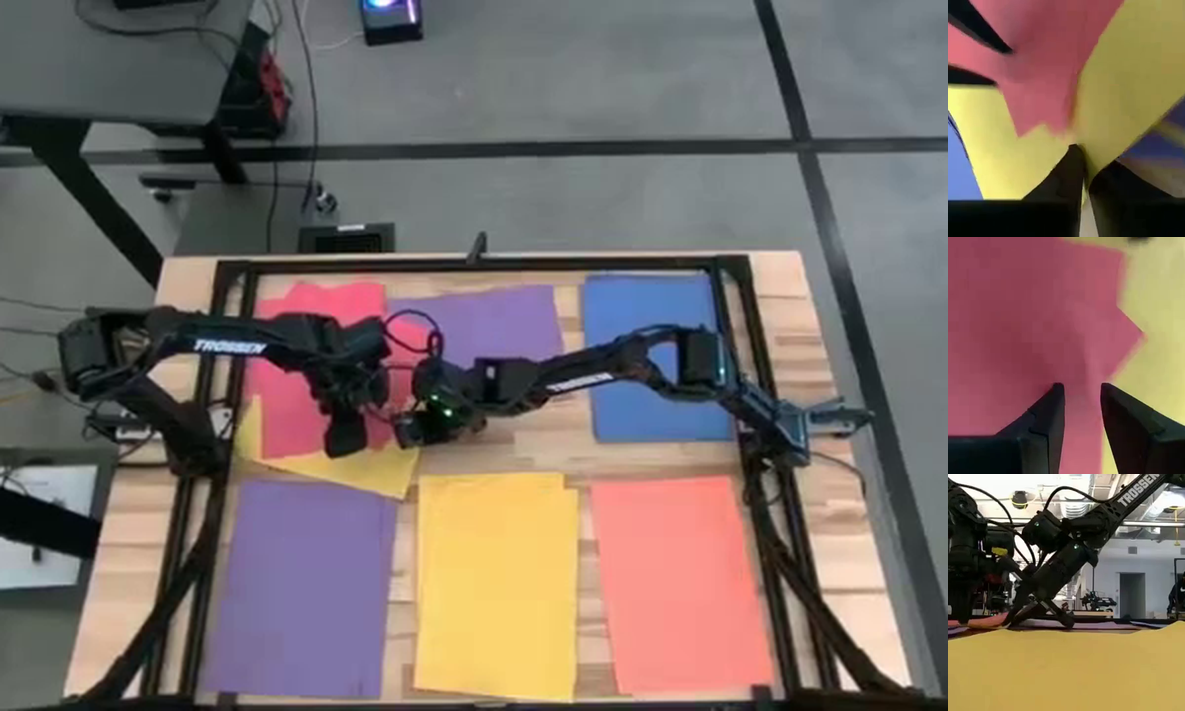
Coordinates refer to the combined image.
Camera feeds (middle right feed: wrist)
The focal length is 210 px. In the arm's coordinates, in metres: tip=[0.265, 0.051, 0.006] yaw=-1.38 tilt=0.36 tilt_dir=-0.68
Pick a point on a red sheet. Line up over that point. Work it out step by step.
Red sheet: pixel (1083, 365)
Where the gripper would land: (1080, 390)
Offset right in the picture ≈ 0.001 m
Offset up in the picture ≈ 0.014 m
Picture right, in the arm's axes = (cos(yaw), sin(yaw)) = (cos(-1.38), sin(-1.38)) = (0.190, -0.982)
Picture up, in the arm's axes = (-sin(yaw), cos(yaw)) = (0.982, 0.190)
Move = offset right × picture right + offset up × picture up = 0.001 × (0.190, -0.982) + 0.014 × (0.982, 0.190) = (0.014, 0.002) m
Goal = tip + move = (0.265, 0.051) + (0.014, 0.002) = (0.279, 0.053) m
Length of the move = √(0.014² + 0.002²) = 0.014 m
Lined up to begin with (within 0.02 m)? 0.014 < 0.02, so yes
